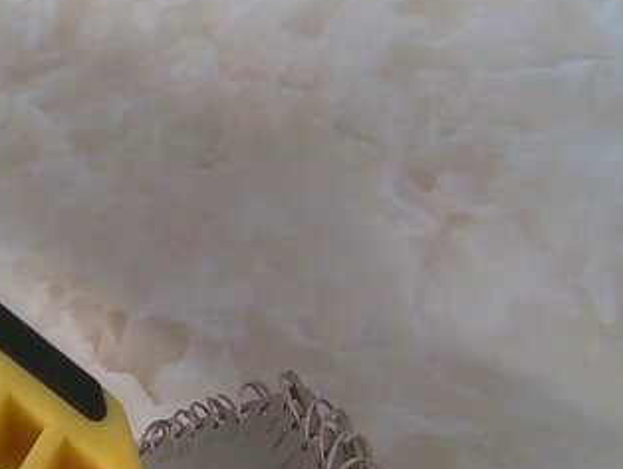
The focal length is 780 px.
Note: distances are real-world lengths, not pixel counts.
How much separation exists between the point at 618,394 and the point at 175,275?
0.481 feet

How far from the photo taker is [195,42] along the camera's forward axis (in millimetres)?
346

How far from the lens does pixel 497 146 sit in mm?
257

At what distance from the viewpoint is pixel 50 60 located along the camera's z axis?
0.385m

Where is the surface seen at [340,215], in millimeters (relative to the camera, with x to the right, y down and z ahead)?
(9, -6, 264)

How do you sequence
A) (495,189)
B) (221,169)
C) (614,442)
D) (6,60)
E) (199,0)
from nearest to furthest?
(614,442), (495,189), (221,169), (199,0), (6,60)

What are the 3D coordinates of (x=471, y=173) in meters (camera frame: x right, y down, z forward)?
(0.049, -0.018, 0.254)

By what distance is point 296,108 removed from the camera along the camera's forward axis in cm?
29.9

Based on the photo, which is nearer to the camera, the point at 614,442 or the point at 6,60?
the point at 614,442

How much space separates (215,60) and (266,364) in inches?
5.83

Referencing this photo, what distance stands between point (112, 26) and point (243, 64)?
0.303ft

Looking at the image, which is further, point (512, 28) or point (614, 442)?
point (512, 28)

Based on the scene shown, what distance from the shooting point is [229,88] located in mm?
320

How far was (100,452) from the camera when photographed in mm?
116

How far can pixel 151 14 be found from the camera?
371 millimetres

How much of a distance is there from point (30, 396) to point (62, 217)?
0.709 ft

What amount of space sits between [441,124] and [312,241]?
5.8cm

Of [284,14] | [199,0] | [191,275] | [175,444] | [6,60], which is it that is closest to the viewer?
[175,444]

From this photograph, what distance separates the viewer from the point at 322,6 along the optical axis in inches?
12.82

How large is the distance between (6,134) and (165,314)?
0.156 m

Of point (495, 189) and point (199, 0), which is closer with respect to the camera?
point (495, 189)

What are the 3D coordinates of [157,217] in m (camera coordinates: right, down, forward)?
(-0.059, -0.006, 0.296)

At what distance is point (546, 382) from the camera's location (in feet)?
0.687
